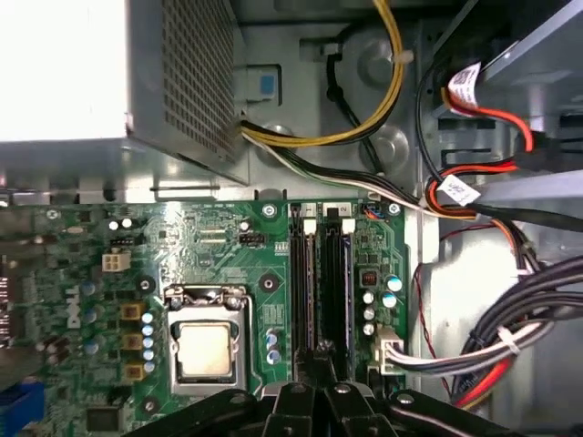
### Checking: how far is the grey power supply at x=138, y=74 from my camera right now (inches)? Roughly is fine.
About 3 inches.

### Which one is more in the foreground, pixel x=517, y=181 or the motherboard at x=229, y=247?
Pixel x=517, y=181.

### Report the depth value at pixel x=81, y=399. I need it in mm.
222 millimetres from the camera.

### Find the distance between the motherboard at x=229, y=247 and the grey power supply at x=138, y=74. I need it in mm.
roughly 147 millimetres

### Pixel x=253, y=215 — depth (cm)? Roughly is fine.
It's 21 centimetres away.

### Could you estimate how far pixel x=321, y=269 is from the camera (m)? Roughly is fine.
Depth: 0.21 metres.

